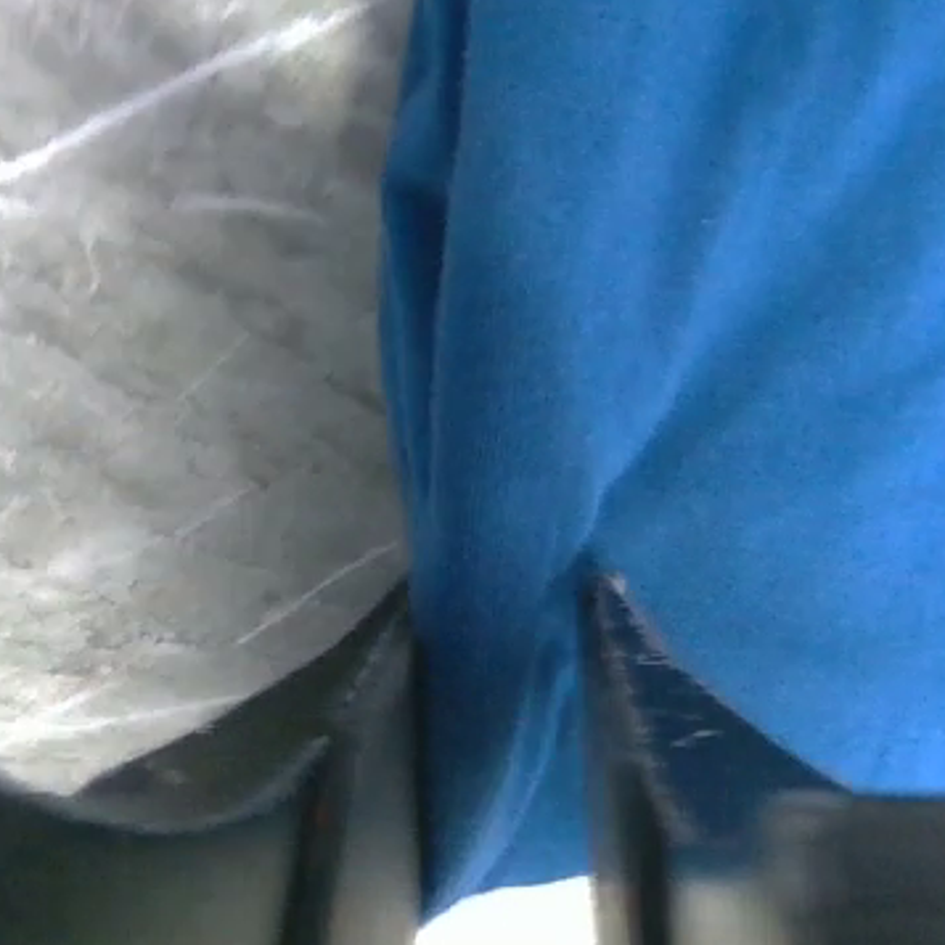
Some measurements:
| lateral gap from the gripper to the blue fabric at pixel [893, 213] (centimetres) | right: 5.4 |
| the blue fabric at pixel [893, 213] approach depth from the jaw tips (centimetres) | 4.2 |
